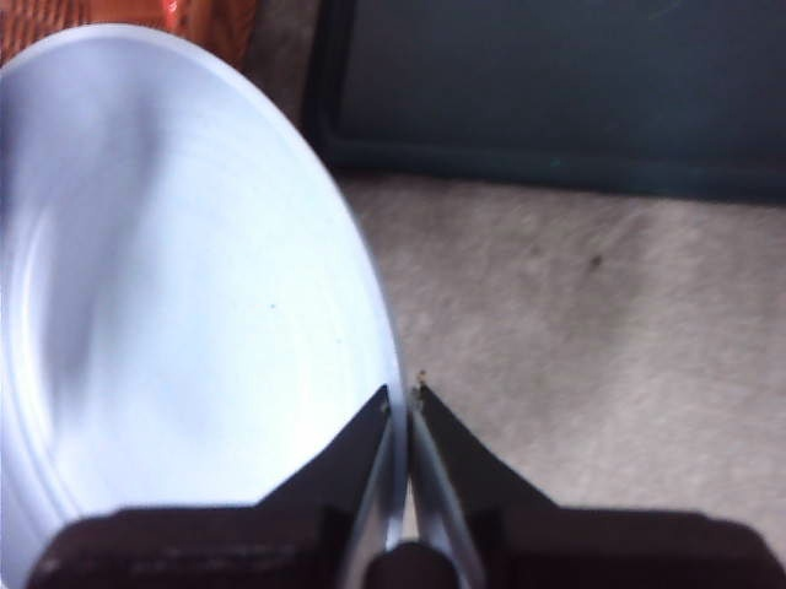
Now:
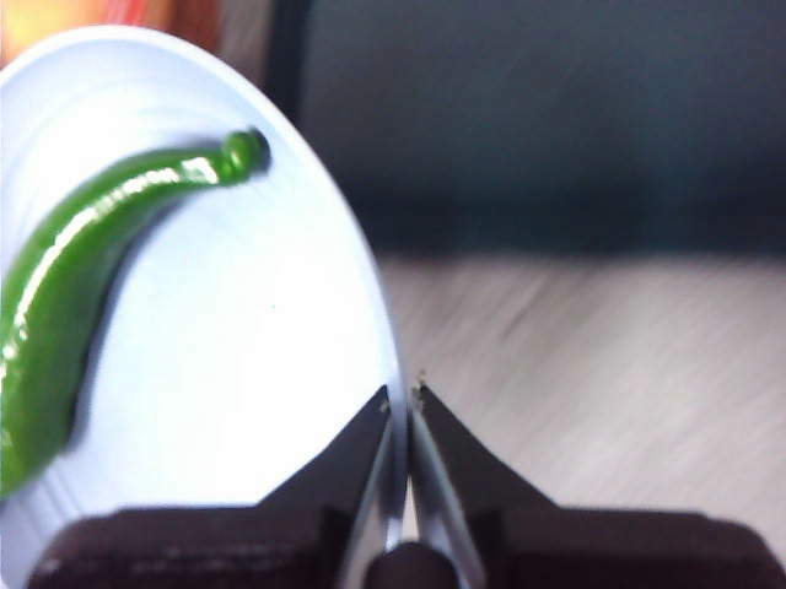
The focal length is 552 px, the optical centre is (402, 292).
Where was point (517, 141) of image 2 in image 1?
[629, 56]
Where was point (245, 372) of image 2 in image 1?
[334, 260]
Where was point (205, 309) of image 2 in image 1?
[293, 184]
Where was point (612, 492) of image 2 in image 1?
[690, 446]
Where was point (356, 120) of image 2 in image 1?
[438, 21]
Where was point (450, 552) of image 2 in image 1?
on the gripper
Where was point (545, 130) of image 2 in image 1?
[664, 46]
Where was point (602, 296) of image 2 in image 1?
[707, 236]
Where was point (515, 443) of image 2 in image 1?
[584, 387]
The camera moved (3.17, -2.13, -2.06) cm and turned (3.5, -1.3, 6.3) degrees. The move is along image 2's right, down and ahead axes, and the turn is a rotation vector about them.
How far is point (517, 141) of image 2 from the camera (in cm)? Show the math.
Match in image 1: (629, 56)
Lens distortion: small
Without the rotation = (629, 56) rotated by (-3.5, 1.3, -6.3) degrees = (613, 69)
Disparity in x = 613 − 517 = 96 px
Pixels from centre = 613 − 402 = 211 px
Depth = (focal length × move right − pixels from centre × move ahead) / disparity = (552 × 3.17 − 211 × (-2.06)) / 96 = (1749.84 − (-434.66)) / 96 = 2184.5 / 96 = 22.8 cm
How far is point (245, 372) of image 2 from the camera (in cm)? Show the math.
Match in image 1: (334, 260)
Lens distortion: small
Without the rotation = (334, 260) rotated by (-3.5, 1.3, -6.3) degrees = (346, 301)
Disparity in x = 346 − 245 = 101 px
Pixels from centre = 346 − 402 = -56 px
Depth = (focal length × move right − pixels from centre × move ahead) / disparity = (552 × 3.17 − (-56) × (-2.06)) / 101 = (1749.84 − 115.36) / 101 = 1634.48 / 101 = 16.2 cm
